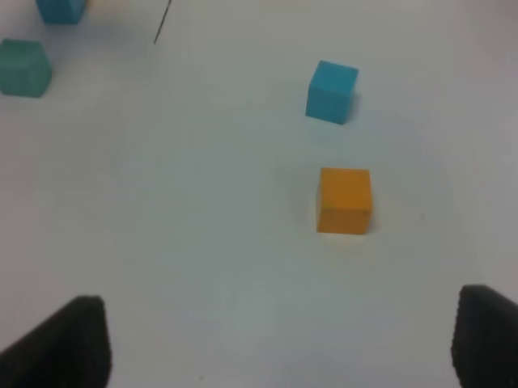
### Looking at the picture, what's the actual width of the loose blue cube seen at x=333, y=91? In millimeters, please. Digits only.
42

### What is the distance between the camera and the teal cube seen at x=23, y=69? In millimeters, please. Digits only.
482

